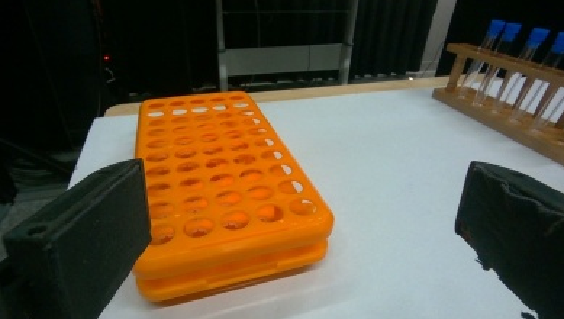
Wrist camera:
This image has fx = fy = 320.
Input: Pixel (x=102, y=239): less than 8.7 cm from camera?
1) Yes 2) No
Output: 1) Yes
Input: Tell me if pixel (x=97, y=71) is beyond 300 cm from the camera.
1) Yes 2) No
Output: 2) No
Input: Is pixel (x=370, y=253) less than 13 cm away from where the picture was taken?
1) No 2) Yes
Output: 1) No
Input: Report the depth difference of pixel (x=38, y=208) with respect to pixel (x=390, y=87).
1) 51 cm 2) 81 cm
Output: 1) 51 cm
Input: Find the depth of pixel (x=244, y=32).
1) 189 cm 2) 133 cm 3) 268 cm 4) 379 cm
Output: 1) 189 cm
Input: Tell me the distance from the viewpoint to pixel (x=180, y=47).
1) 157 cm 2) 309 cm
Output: 1) 157 cm
